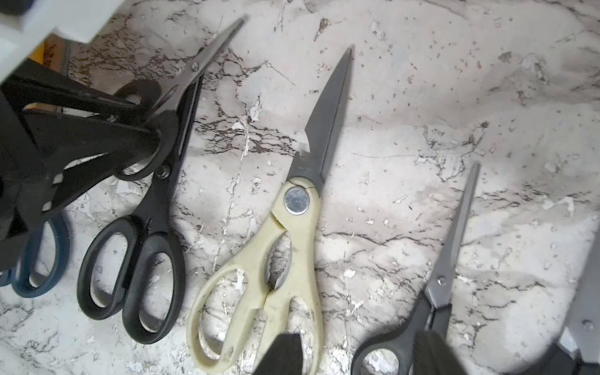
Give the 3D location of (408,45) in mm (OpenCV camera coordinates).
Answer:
(62, -75, 181)

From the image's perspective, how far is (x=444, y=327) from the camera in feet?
0.585

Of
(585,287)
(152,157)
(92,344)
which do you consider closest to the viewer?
(585,287)

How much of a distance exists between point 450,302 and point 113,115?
20.5cm

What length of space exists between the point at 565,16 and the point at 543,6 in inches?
0.49

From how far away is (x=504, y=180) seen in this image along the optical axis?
0.560ft

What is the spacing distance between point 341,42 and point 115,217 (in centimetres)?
18.2

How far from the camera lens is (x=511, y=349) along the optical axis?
0.176 m

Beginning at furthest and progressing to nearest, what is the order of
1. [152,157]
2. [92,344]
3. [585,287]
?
[92,344], [152,157], [585,287]

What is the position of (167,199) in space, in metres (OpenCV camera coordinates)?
(-0.081, 0.006, 0.230)

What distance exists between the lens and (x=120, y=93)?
23.7 cm

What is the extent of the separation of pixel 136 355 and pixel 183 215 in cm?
9.3

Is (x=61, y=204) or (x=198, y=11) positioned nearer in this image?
(x=61, y=204)

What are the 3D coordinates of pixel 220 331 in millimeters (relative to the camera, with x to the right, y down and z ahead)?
(-48, 84, 230)

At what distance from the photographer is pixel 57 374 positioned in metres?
0.268

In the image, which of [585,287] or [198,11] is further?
[198,11]

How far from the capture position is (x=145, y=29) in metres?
0.231

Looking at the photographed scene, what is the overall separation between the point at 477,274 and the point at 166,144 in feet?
0.627

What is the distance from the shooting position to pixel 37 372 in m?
0.273

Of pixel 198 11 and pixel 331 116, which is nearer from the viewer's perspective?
pixel 331 116

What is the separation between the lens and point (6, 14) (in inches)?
4.10

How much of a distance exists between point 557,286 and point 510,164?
0.214ft

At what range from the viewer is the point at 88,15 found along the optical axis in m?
0.112
